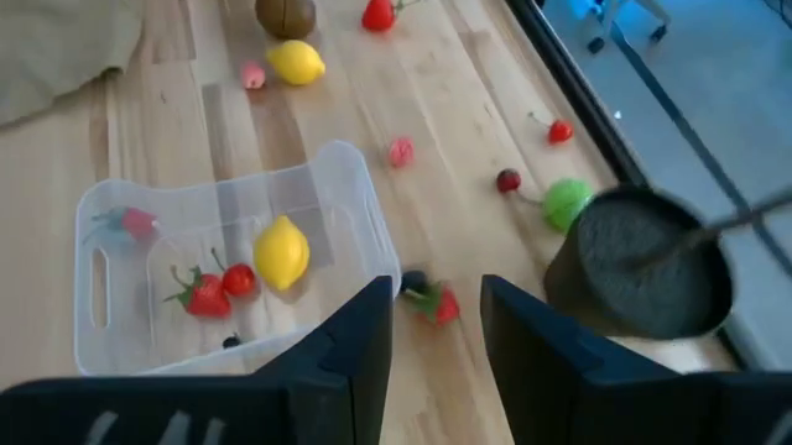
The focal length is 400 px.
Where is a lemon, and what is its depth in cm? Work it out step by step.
Position in the image: (295, 59)
Edges: (279, 74), (315, 50)
Span in pixels = sqrt((315 - 279)^2 + (74 - 50)^2) = 43 px
Physical span: about 4.4 cm
Distance from the camera = focal length * physical span / span in pixels = 400 * 4.4 / 43 = 40.9 cm
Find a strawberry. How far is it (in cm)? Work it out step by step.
Position in the image: (202, 297)
Edges: (196, 314), (203, 274)
Span in pixels = sqrt((203 - 196)^2 + (314 - 274)^2) = 41 px
Physical span: about 3.1 cm
Distance from the camera = focal length * physical span / span in pixels = 400 * 3.1 / 41 = 30.2 cm
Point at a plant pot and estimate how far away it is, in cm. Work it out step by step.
Position in the image: (663, 302)
Edges: (571, 230), (725, 316)
Span in pixels = sqrt((725 - 571)^2 + (316 - 230)^2) = 176 px
Physical span: about 11.9 cm
Distance from the camera = focal length * physical span / span in pixels = 400 * 11.9 / 176 = 27.0 cm
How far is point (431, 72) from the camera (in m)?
0.47
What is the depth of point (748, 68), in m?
2.08
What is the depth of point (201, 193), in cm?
36.1
